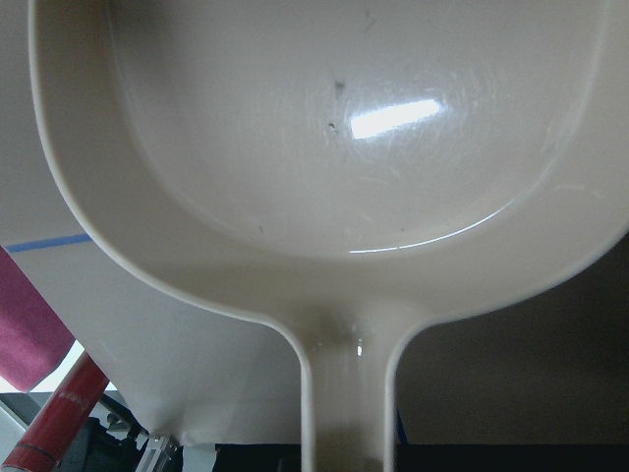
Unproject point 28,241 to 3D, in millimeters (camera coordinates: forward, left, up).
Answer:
(517, 325, -3)

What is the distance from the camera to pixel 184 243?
17.8 cm

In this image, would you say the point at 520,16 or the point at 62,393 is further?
the point at 62,393

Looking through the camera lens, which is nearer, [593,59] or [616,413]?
[593,59]

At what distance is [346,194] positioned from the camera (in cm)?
19.0

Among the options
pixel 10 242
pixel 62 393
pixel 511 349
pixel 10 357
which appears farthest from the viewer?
pixel 62 393

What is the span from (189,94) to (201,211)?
0.163 feet

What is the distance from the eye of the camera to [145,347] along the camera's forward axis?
0.60 m

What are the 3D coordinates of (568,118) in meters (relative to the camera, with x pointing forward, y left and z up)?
(0.175, -0.097, 0.046)

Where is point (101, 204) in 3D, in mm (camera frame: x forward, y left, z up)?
(168, 78, 13)

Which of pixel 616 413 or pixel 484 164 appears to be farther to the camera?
pixel 616 413

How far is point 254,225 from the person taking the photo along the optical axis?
0.19 meters

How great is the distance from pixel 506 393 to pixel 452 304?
44.2 cm

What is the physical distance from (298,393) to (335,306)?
47.3 cm

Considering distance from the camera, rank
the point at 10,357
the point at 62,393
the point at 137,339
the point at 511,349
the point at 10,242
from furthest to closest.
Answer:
1. the point at 62,393
2. the point at 10,357
3. the point at 137,339
4. the point at 10,242
5. the point at 511,349

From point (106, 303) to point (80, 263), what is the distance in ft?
0.21

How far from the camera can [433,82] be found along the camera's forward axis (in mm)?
182

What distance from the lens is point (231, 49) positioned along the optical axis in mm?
187

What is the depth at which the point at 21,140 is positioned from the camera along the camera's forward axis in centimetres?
43.5

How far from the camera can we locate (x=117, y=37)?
19.1cm

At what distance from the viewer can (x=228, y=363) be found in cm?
58.7

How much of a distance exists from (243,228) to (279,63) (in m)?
0.07

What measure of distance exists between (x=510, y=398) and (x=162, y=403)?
478 millimetres
